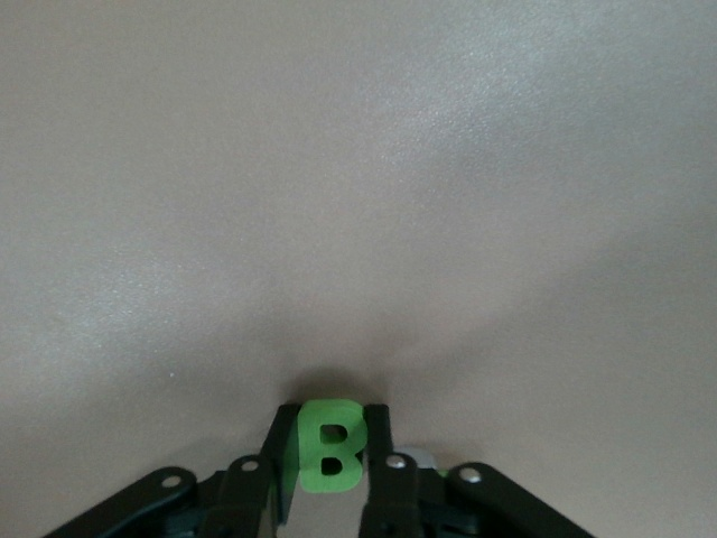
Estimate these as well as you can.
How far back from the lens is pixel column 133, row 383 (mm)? 159 millimeters
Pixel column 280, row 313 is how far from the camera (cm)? 15.6 centimeters
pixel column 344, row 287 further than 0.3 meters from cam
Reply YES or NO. NO
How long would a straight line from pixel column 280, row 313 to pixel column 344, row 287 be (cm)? 2.5 centimeters
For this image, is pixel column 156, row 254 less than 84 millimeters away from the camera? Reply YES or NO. NO
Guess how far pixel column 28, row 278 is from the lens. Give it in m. 0.157 meters
